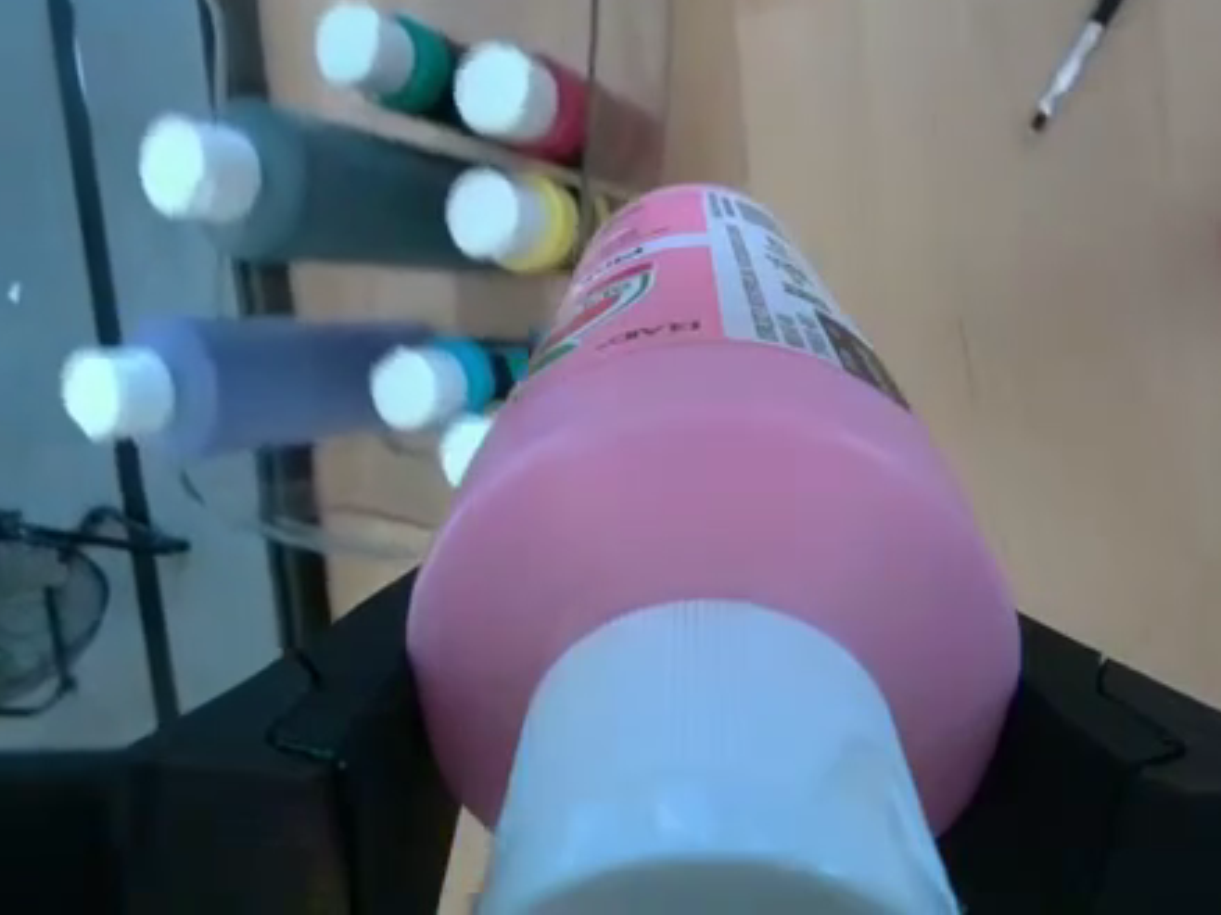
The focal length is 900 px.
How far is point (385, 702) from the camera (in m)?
0.07
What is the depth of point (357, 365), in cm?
36.0
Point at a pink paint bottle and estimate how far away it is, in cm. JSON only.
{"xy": [713, 627], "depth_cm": 6.1}
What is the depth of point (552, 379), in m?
0.08
